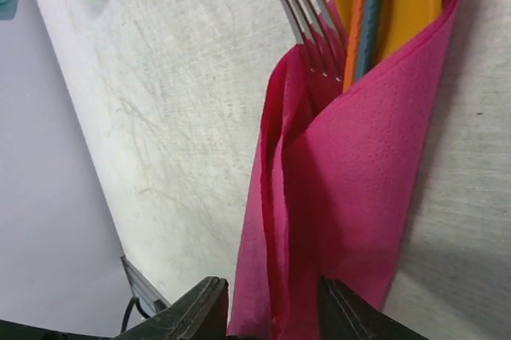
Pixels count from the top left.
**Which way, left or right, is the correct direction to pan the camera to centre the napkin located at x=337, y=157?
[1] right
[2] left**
[1] right

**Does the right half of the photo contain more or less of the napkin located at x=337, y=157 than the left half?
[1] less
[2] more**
[2] more

